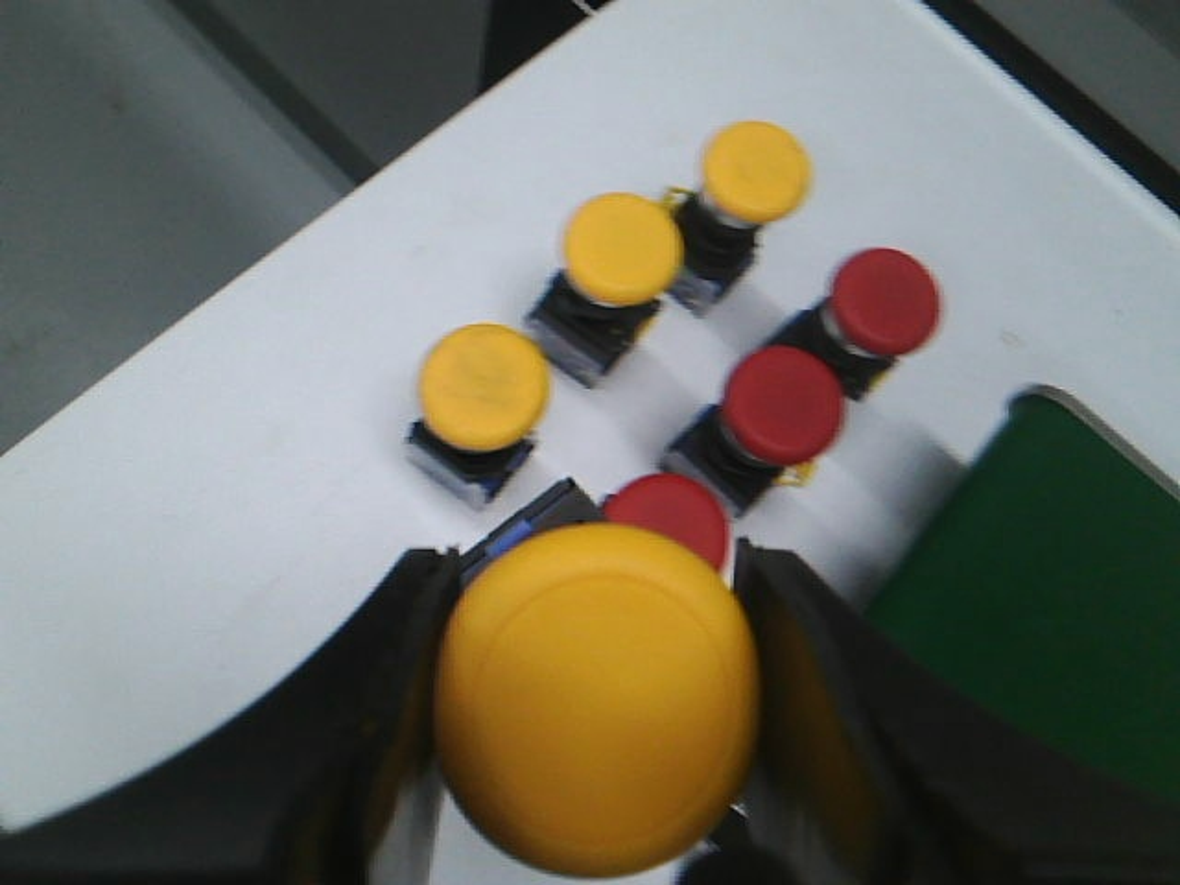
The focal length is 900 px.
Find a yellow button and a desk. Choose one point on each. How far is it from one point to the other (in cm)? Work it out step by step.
Yellow button: at (594, 699), depth ≈ 10.1 cm
Desk: at (222, 463), depth ≈ 30.7 cm
Gap in the image plane ≈ 12.6 cm
Depth gap = 30.7 − 10.1 = 20.6 cm
Total distance = √(gap in the image plane² + depth gap²) = √(12.6² + 20.6²) = 24.1 cm
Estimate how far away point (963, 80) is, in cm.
42.4
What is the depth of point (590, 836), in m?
0.098
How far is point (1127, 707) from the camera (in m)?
0.263
